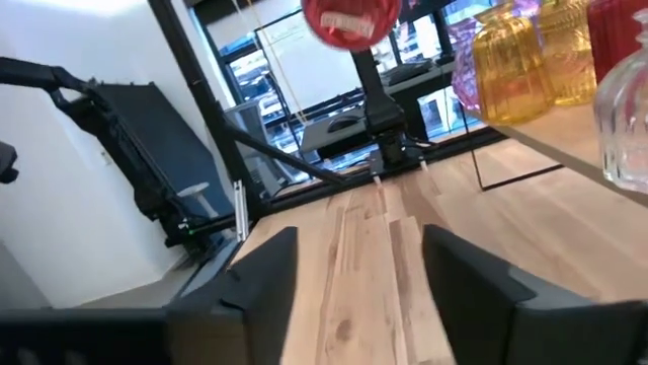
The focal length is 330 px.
Input: With respect to the image's vertical axis, is the yellow vase at (513, 84) displaced down or up from the red vase at (351, 23)?
Output: down
Input: On the image's horizontal axis, does the yellow vase at (513, 84) fall left or right of the red vase at (351, 23)?
Output: right
Input: Advancing 63 millimeters: do the gripper fingertips stop short of the red vase at (351, 23)? Return a boolean.
Output: True
Input: Is 500 millimeters of forward travel enough to carry the fingertips beyond the point where they line up with the yellow vase at (513, 84)? Return a boolean.
Output: True
